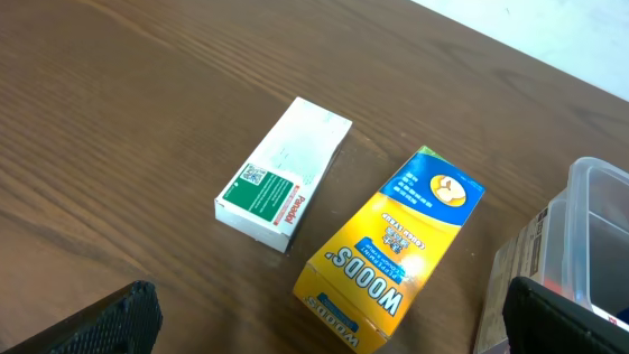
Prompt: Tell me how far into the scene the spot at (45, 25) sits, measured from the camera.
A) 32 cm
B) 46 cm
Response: A)

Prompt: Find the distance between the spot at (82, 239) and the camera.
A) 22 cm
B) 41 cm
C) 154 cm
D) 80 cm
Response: A)

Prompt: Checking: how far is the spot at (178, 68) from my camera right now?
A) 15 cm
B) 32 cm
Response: B)

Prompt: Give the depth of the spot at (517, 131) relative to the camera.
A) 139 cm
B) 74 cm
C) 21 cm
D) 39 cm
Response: D)

